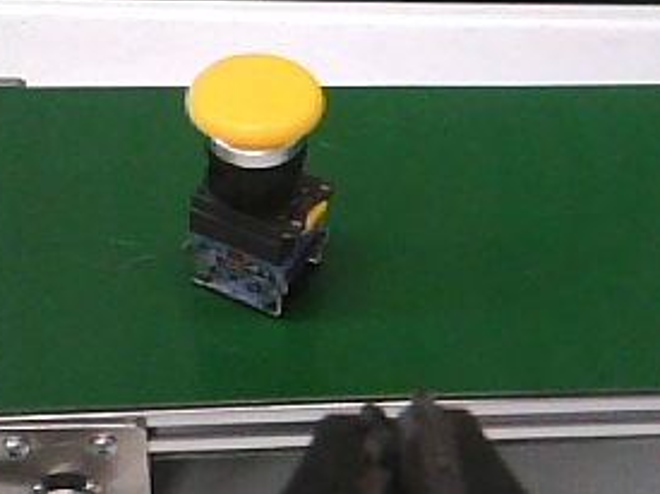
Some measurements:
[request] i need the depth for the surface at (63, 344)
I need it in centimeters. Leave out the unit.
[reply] 35.8
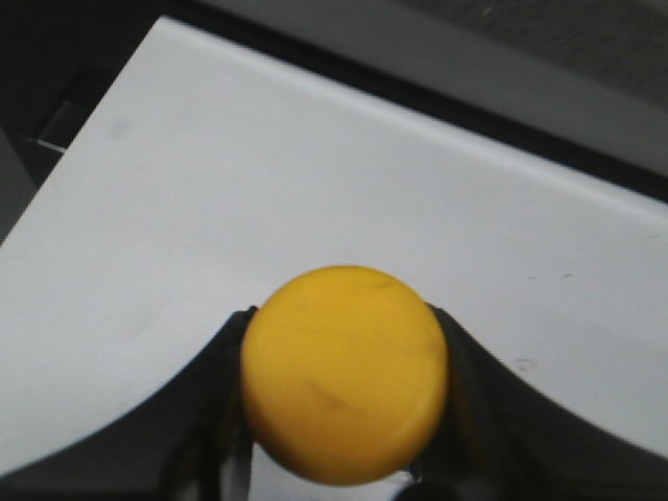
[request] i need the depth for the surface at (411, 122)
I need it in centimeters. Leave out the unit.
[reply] 27.4
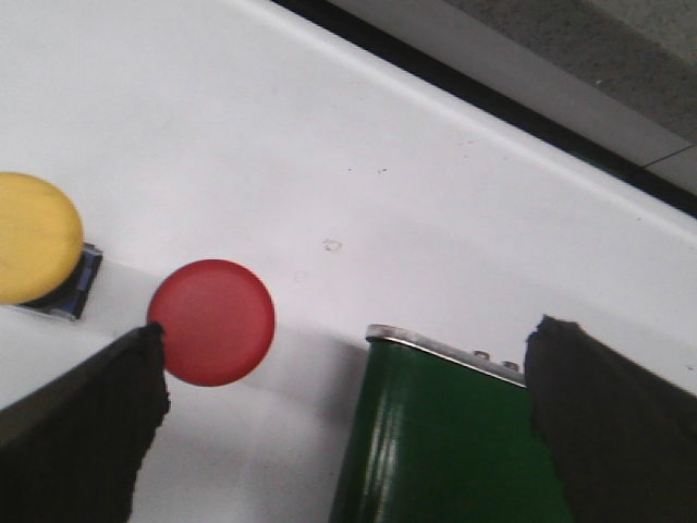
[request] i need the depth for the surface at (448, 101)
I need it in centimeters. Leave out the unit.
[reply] 31.4
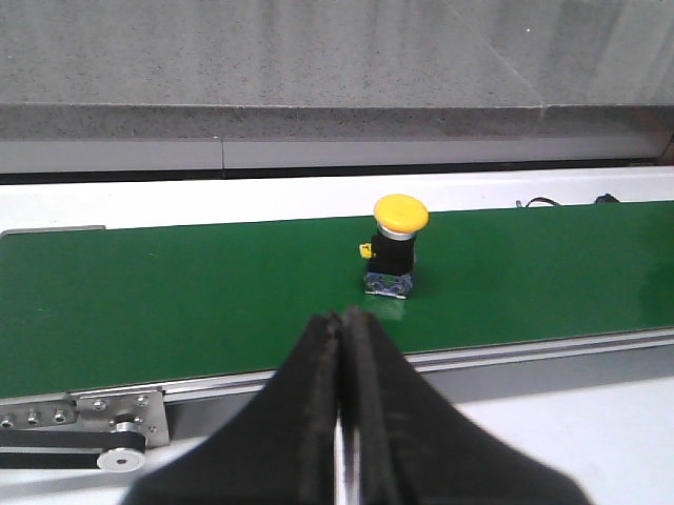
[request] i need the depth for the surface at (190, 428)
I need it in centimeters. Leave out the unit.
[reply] 37.1
